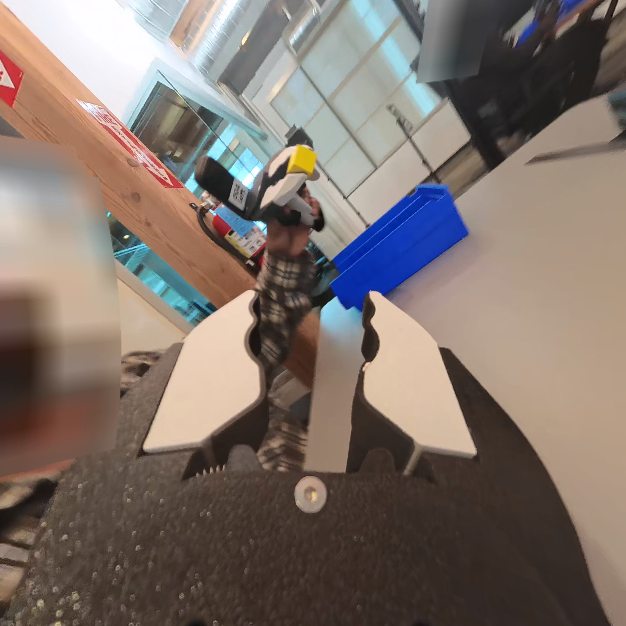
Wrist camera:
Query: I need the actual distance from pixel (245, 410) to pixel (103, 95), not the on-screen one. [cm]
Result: Measured in 3D, the distance from pixel (245, 410) to pixel (103, 95) is 264.5 centimeters.
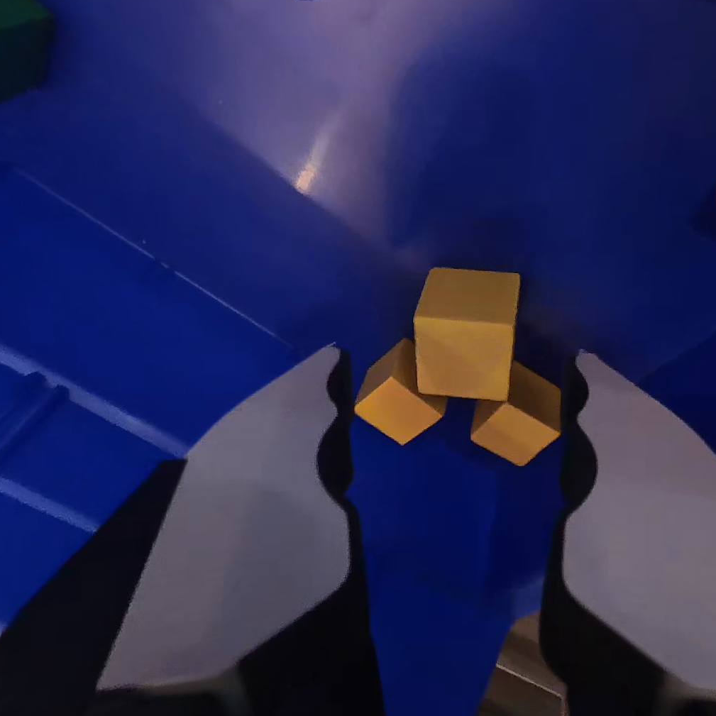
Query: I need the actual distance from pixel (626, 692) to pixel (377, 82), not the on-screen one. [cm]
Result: Measured in 3D, the distance from pixel (626, 692) to pixel (377, 82) is 12.8 centimeters.
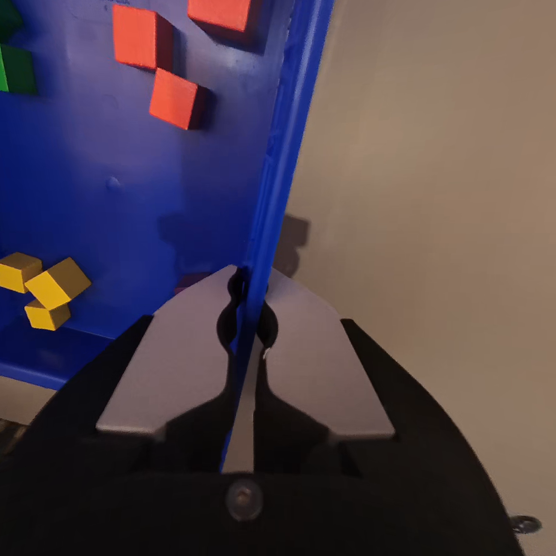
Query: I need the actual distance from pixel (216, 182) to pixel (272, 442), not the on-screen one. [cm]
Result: Measured in 3D, the distance from pixel (216, 182) to pixel (272, 442) is 21.1 centimeters.
